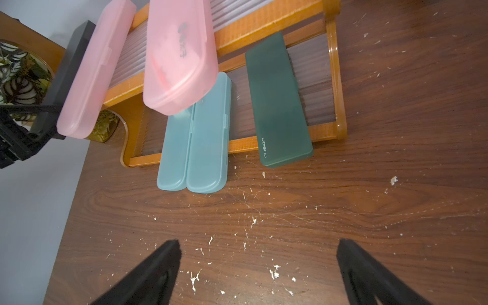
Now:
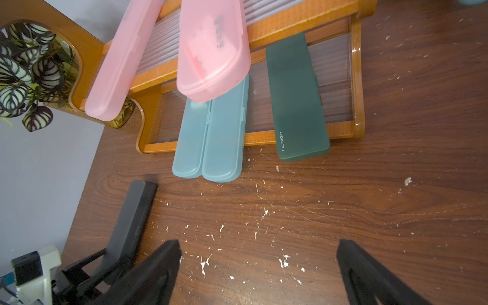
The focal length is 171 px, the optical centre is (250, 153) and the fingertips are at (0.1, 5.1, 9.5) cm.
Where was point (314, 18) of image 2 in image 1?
[279, 21]
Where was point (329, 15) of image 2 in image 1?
[294, 16]
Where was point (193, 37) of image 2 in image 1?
[159, 47]
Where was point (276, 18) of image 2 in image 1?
[242, 22]
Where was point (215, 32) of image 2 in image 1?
[179, 41]
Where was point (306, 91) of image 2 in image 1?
[286, 94]
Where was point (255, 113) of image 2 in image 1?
[239, 119]
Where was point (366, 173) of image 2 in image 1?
[352, 175]
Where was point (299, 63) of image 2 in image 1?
[278, 66]
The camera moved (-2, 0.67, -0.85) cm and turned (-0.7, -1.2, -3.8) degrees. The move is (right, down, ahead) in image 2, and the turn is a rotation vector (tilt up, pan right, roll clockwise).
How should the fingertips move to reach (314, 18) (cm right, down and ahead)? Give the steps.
Same point in image 1: (279, 21)
Lens distortion: small
Corrected for the turn = (279, 21) rotated by (0.7, 1.2, 3.8) degrees = (292, 19)
Shift in x = 292 - 314 = -22 px
Pixels from centre = 292 - 250 = 42 px
Depth = (focal length * move right - pixels from centre * move ahead) / shift = (171 * (-2) - 42 * (-0.85)) / (-22) = (-342 - (-35.7)) / (-22) = -306.3 / (-22) = 13.9 cm
Right of the camera ~ 5.1 cm
Down from the camera ~ -10.2 cm
From the fingertips = (right, down, depth) - fingertips = (5.1, -10.2, 13.9) - (0.1, 5.1, 9.5) = (5.0, -15.3, 4.4) cm
Is that point where the fingertips would close? no
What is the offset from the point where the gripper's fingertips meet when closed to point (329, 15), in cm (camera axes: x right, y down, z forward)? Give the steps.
Same point in image 1: (294, 16)
Lens distortion: small
Corrected for the turn = (294, 16) rotated by (0.7, 1.2, 3.8) degrees = (308, 15)
Shift in x = 308 - 329 = -21 px
Pixels from centre = 308 - 250 = 58 px
Depth = (focal length * move right - pixels from centre * move ahead) / shift = (171 * (-2) - 58 * (-0.85)) / (-21) = (-342 - (-49.3)) / (-21) = -292.7 / (-21) = 13.9 cm
Right of the camera ~ 6.4 cm
Down from the camera ~ -10.5 cm
From the fingertips = (right, down, depth) - fingertips = (6.4, -10.5, 13.9) - (0.1, 5.1, 9.5) = (6.3, -15.6, 4.4) cm
Is that point where the fingertips would close? no
